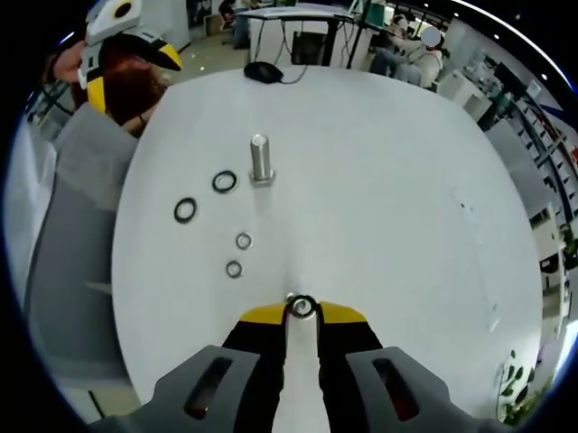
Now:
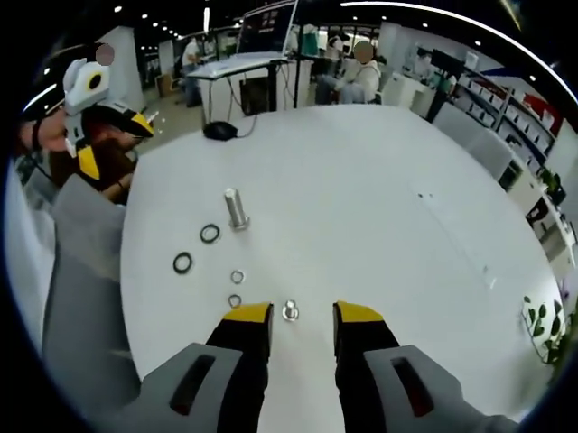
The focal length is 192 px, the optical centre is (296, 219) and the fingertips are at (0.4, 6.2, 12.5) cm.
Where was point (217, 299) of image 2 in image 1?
[214, 261]
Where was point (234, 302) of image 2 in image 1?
[233, 270]
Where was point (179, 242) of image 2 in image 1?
[187, 185]
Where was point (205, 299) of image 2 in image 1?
[201, 258]
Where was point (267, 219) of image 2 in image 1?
[293, 178]
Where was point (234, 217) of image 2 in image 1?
[256, 169]
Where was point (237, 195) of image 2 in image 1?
[267, 144]
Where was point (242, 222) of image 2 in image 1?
[265, 176]
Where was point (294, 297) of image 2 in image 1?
[305, 280]
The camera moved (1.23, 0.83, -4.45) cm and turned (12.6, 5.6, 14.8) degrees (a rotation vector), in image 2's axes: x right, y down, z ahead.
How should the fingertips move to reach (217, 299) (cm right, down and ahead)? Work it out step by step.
Same point in image 1: (214, 261)
Lens distortion: too large to triangulate
Depth: about 21.3 cm
Right of the camera: about -10.0 cm
Down from the camera: about 10.2 cm
Offset = (right, down, depth) - fingertips = (-10.0, 10.2, 21.3) - (0.4, 6.2, 12.5) = (-10.4, 4.0, 8.8) cm
Would closing now pinch that exact spot? no
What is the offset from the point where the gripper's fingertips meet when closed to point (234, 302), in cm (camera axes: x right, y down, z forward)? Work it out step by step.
Same point in image 1: (233, 270)
Lens distortion: too large to triangulate
Depth: about 21.4 cm
Right of the camera: about -7.6 cm
Down from the camera: about 10.3 cm
Offset = (right, down, depth) - fingertips = (-7.6, 10.3, 21.4) - (0.4, 6.2, 12.5) = (-8.0, 4.1, 8.9) cm
Would closing now pinch that exact spot? no
